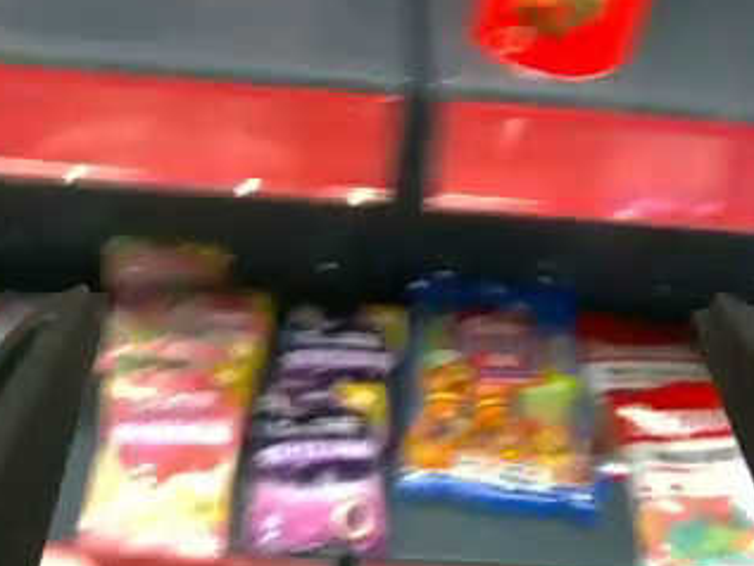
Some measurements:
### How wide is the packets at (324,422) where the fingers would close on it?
11.8 centimeters

